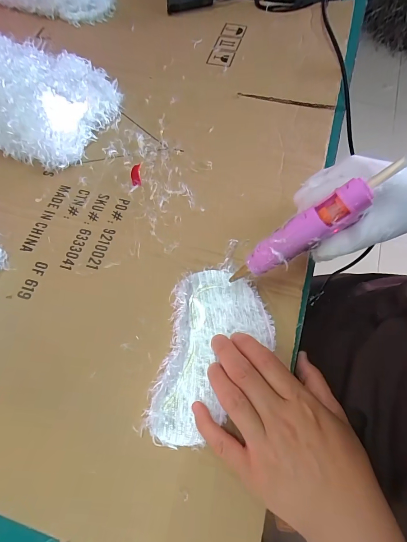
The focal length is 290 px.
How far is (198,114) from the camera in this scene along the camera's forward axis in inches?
14.90

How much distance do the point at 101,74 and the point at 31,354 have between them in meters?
0.331

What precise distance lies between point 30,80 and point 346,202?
13.32 inches

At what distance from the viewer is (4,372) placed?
0.812ft

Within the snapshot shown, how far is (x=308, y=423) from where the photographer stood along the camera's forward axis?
19.7cm

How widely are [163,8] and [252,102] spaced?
259 millimetres

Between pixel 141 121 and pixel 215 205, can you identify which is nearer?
pixel 215 205

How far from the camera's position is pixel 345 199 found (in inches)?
7.77

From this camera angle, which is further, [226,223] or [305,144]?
[305,144]

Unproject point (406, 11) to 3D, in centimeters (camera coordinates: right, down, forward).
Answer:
(125.5, -160.7, 181.6)

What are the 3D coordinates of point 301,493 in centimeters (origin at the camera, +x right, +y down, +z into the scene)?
(6.3, 14.3, 18.8)

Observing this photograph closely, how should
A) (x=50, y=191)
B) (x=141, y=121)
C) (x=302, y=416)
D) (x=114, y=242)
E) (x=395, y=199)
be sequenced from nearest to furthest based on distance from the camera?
(x=302, y=416)
(x=395, y=199)
(x=114, y=242)
(x=50, y=191)
(x=141, y=121)

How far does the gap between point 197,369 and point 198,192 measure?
0.185 meters

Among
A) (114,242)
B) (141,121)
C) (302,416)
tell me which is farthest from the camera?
(141,121)

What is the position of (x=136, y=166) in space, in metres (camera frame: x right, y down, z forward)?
(-0.078, -0.120, 0.338)

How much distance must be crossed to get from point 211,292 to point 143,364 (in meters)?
0.086

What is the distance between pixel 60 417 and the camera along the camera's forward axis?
0.233 metres

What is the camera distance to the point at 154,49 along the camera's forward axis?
1.395 feet

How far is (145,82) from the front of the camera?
1.323 ft

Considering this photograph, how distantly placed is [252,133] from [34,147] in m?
0.249

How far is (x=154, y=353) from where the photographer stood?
0.827 feet

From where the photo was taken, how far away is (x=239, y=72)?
40.5 centimetres
